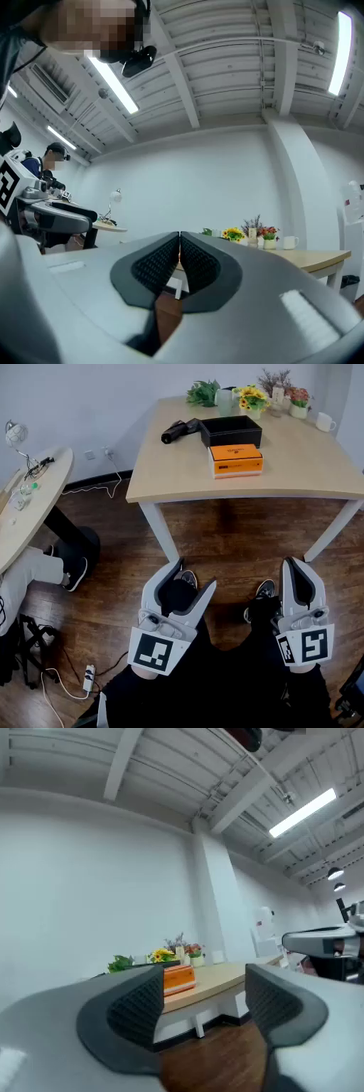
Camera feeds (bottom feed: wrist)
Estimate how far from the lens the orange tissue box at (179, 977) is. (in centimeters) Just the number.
42.8
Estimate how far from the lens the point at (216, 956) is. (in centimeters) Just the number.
105.2
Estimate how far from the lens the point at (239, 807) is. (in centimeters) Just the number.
167.1
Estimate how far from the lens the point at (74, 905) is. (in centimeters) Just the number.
116.0
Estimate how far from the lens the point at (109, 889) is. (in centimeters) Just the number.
135.1
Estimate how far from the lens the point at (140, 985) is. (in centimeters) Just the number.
7.2
